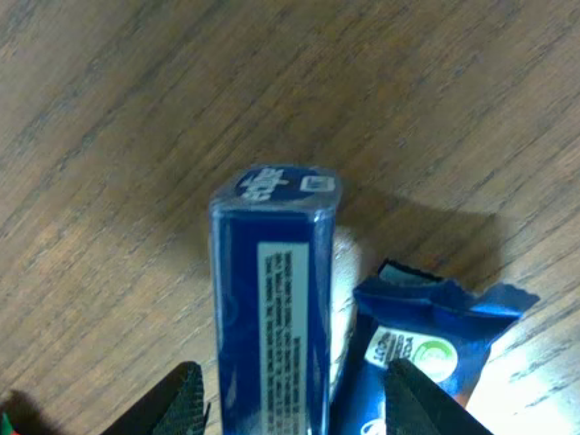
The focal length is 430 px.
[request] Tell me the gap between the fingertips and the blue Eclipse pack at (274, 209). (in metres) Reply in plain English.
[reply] Straight-line range from the fingertips to the blue Eclipse pack at (274, 209): 0.048 metres.
